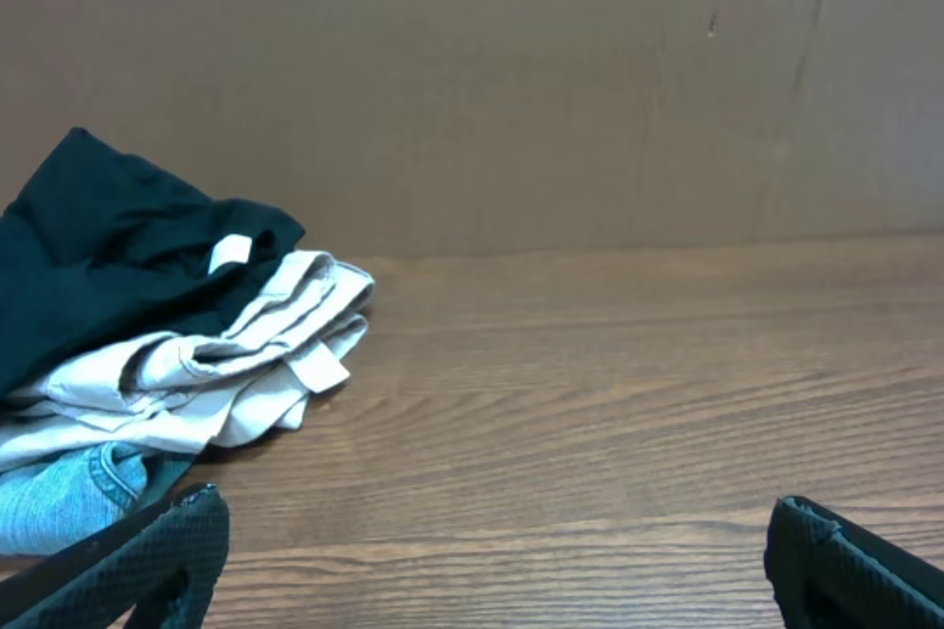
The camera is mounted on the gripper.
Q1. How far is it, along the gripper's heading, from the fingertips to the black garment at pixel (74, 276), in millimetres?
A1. 243

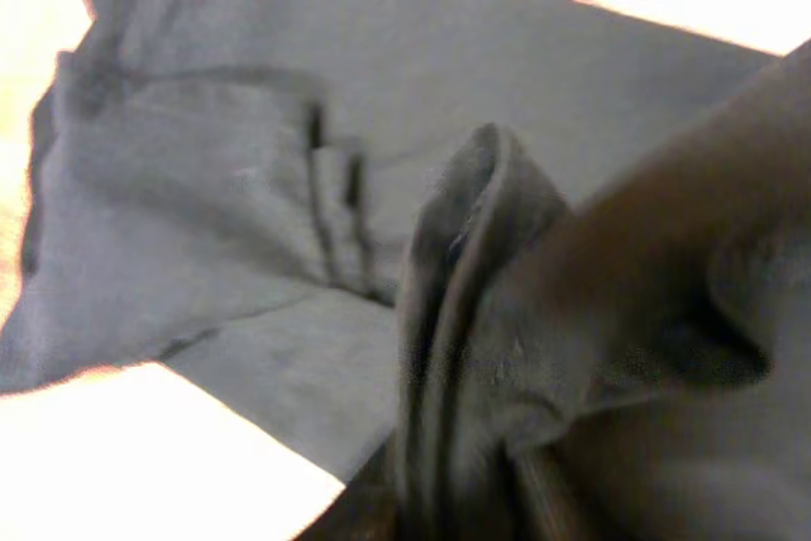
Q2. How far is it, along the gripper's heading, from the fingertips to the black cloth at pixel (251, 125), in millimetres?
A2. 134

